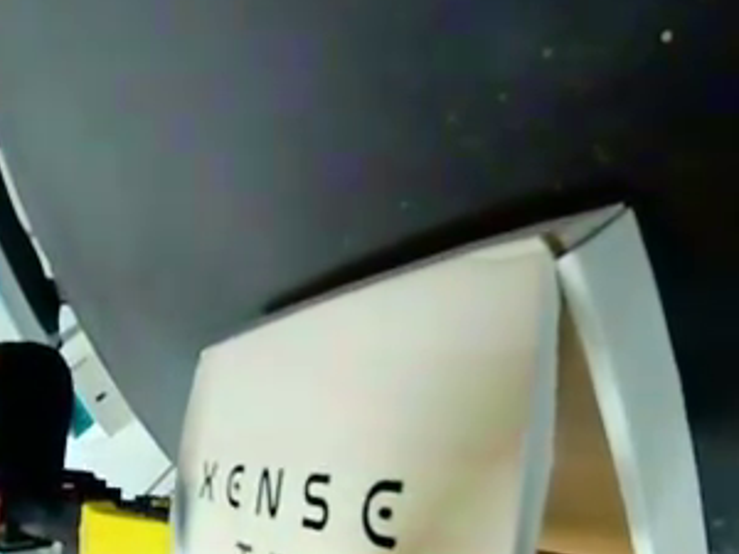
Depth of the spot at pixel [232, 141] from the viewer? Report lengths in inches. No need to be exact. Its depth is about 9 inches.
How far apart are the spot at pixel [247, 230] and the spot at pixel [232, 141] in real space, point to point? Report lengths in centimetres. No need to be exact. That's roughly 4 centimetres.
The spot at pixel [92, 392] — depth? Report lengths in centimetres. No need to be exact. It's 246 centimetres away.
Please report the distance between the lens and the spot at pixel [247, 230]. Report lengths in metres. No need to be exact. Somewhere near 0.24 metres.
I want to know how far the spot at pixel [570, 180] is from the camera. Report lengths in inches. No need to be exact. The spot at pixel [570, 180] sits about 5 inches away.
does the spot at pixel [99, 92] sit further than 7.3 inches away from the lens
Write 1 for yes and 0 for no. 1
